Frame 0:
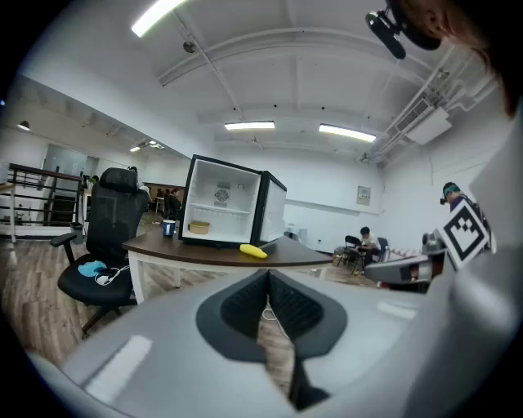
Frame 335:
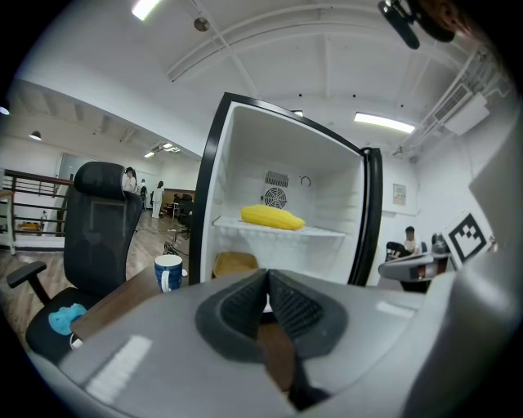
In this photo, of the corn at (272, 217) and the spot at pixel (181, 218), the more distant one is the spot at pixel (181, 218).
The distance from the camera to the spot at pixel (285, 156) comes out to 0.4 m.
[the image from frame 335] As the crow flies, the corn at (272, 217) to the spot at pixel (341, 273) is 0.3 m.
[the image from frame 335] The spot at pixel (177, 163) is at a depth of 4.0 m.
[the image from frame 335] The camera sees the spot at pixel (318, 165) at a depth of 0.4 m.
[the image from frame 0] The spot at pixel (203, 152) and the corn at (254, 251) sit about 4.3 m from each other.
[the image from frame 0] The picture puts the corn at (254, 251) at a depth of 0.7 m.
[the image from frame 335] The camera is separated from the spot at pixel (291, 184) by 0.5 m.
